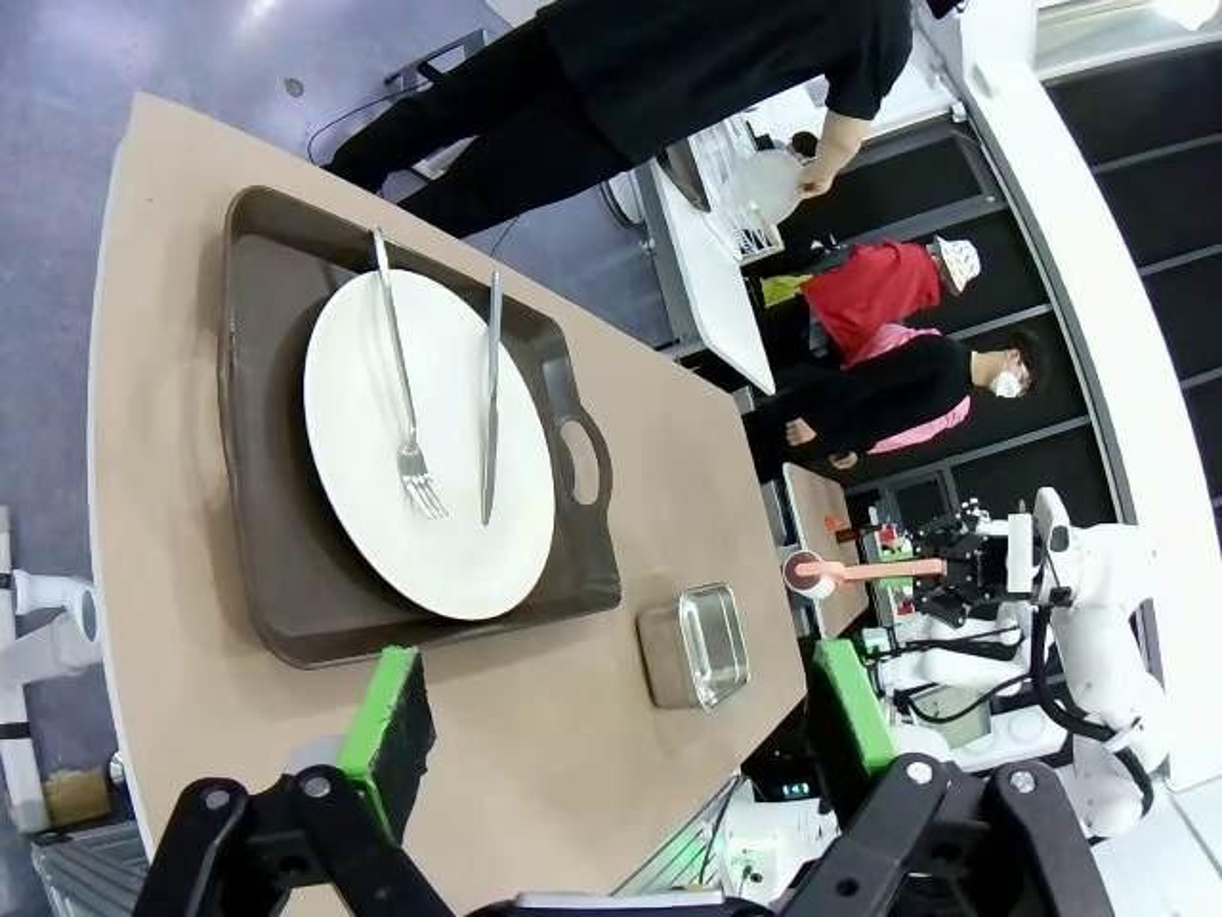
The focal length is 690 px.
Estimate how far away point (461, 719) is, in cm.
43.8
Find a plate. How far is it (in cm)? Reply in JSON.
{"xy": [430, 440], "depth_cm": 47.9}
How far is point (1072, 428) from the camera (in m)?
3.691
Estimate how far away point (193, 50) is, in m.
1.224
